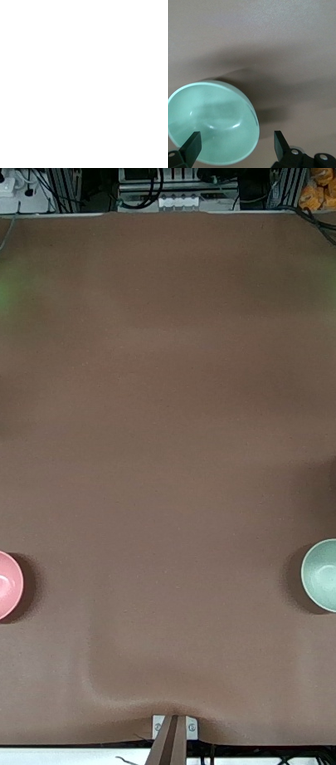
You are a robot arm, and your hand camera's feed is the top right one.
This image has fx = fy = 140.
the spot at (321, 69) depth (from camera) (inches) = 7.7
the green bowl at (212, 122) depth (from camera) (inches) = 9.4
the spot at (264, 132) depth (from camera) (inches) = 9.5
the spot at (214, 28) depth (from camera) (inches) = 7.4
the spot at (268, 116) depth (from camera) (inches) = 9.0
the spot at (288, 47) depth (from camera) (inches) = 7.4
